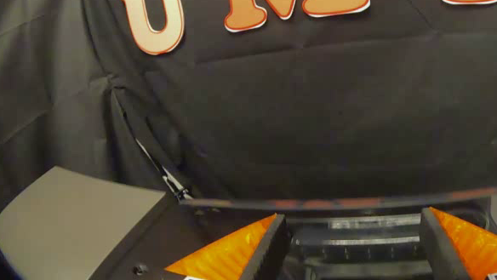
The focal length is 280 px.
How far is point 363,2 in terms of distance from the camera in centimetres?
49.2

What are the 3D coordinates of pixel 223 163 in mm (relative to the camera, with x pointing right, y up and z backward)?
(-97, -100, -1036)

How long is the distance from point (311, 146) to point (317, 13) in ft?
1.35

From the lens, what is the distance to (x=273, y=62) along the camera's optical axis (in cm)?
67.3

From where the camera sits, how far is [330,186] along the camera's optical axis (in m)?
0.83

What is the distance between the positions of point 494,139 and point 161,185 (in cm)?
121.2

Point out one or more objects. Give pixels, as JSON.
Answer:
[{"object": "lid", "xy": [395, 201]}]

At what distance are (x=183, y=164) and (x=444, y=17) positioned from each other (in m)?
1.14

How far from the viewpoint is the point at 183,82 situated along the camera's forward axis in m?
0.87

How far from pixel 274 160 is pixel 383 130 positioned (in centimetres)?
36.4

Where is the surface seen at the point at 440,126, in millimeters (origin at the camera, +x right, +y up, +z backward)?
(456, 29, -556)

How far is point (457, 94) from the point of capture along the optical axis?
498 millimetres

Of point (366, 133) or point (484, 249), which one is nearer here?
point (484, 249)

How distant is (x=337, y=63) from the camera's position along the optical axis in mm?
595

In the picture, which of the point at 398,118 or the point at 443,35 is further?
the point at 398,118

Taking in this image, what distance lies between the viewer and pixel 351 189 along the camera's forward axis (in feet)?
2.60

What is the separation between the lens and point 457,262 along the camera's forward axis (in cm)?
7.6

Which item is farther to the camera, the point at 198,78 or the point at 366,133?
the point at 198,78
